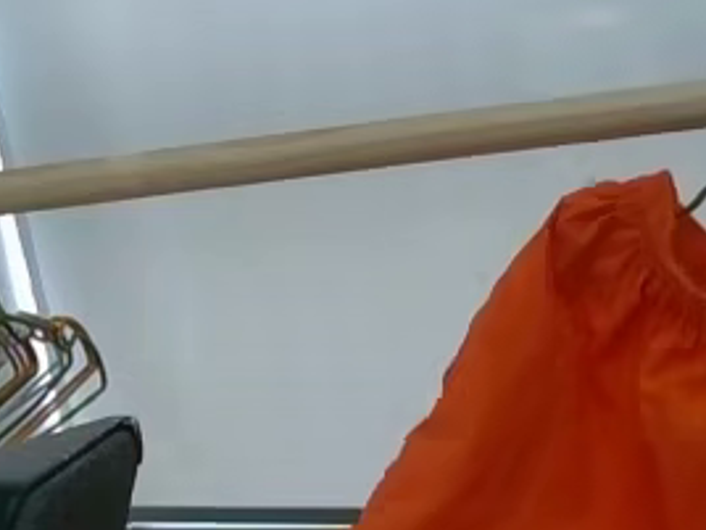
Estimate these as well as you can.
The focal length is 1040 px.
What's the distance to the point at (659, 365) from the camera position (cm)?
52.6 cm
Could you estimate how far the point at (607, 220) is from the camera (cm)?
52.8 cm
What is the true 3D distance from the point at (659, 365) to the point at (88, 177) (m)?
0.395 m
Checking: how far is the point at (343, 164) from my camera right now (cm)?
69.1 cm
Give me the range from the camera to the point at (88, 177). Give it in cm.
70.7 cm
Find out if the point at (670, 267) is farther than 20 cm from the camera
Yep
